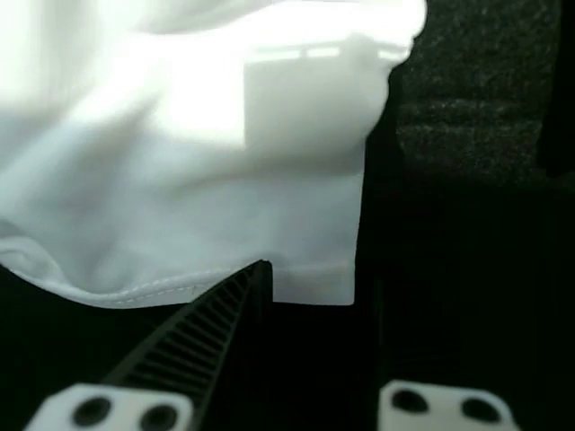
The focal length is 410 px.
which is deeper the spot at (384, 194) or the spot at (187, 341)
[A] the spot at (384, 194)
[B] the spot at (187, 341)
[A] the spot at (384, 194)
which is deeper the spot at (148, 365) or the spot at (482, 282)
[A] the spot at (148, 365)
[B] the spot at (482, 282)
[B] the spot at (482, 282)
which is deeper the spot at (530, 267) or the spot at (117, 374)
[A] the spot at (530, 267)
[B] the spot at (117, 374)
[A] the spot at (530, 267)
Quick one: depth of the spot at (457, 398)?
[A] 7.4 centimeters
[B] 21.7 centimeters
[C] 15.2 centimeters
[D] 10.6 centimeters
[A] 7.4 centimeters
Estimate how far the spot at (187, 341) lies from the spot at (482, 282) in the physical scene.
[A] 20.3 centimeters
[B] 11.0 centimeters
[B] 11.0 centimeters
